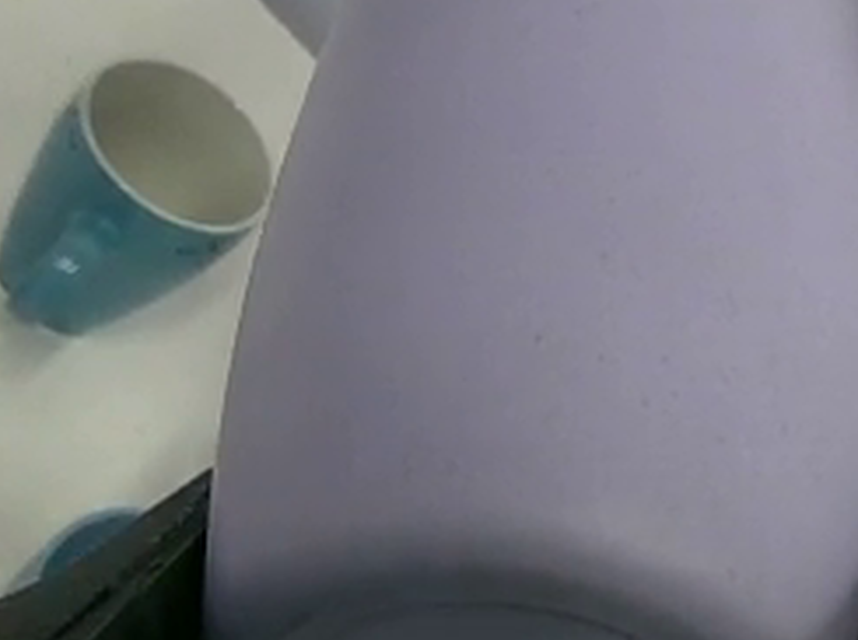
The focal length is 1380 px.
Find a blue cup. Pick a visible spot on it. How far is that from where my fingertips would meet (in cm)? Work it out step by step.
Where the fingertips would meet: at (567, 504), depth ≈ 14.9 cm
Blue cup: at (110, 176), depth ≈ 48.8 cm
Ahead = object depth − fingertip depth = 48.8 − 14.9 = 33.9 cm
Right of the fingertips ≈ -17.7 cm
Down from the fingertips ≈ -7.7 cm
Straight-line distance = √(ahead² + right² + down²) = √(33.9² + (-17.7)² + (-7.7)²) = 39.0 cm
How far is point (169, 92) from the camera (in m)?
0.544
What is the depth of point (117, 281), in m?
0.527
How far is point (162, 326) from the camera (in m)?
0.605
